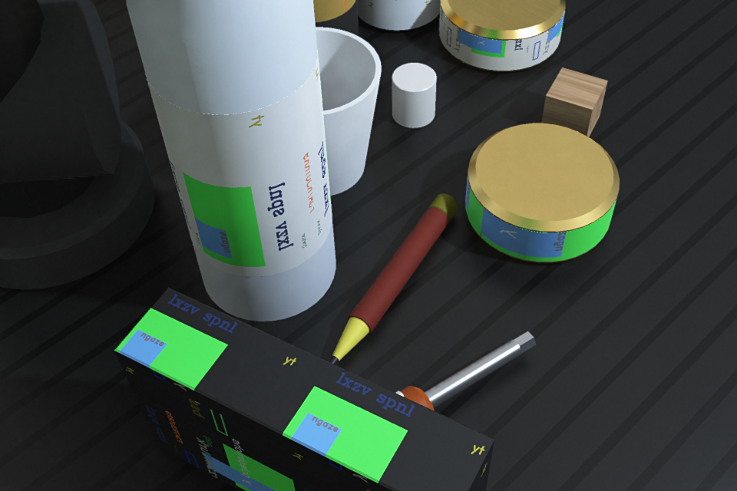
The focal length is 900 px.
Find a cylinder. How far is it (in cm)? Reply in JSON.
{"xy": [414, 95], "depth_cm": 56.1}
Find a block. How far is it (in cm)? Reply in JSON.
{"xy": [574, 101], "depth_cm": 55.1}
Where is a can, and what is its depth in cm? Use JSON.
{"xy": [541, 192], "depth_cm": 49.6}
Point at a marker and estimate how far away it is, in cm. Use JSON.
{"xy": [395, 274], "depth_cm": 48.9}
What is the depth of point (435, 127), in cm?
58.2
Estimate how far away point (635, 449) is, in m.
0.435
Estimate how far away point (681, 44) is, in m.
0.630
